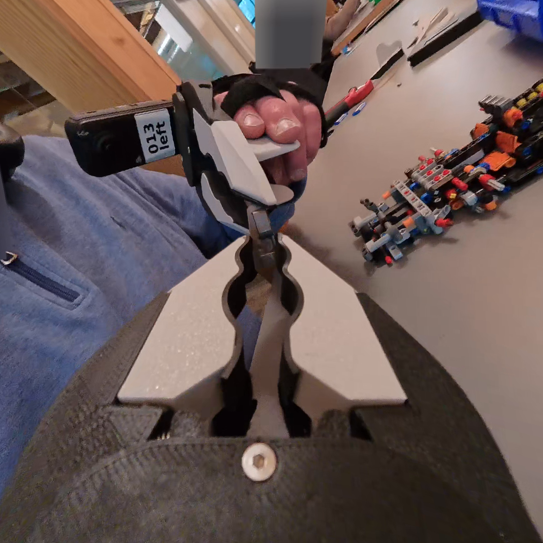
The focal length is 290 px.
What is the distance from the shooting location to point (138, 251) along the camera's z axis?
0.334 meters

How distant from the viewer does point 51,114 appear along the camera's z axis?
3061 mm

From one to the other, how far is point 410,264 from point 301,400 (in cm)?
23.2

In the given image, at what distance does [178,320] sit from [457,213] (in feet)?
0.917

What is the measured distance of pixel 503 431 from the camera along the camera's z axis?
15.7 cm

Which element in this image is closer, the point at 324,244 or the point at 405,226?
the point at 405,226

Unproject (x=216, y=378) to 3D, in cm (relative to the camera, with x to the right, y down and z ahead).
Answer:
(-1.3, 2.5, 6.8)

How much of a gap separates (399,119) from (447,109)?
9.6 cm

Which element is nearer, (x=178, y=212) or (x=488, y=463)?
(x=488, y=463)

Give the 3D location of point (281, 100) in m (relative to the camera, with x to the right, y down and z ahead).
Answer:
(0.006, -0.115, 0.189)

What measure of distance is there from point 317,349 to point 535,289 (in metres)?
0.191

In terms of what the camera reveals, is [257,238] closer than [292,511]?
No

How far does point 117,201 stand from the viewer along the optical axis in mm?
347

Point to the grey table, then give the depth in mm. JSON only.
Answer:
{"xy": [438, 329], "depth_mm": 214}

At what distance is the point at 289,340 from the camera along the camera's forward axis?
0.257 feet

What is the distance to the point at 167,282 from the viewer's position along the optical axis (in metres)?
0.337

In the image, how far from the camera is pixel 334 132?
69.0 centimetres

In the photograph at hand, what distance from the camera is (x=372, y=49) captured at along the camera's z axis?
100.8 centimetres
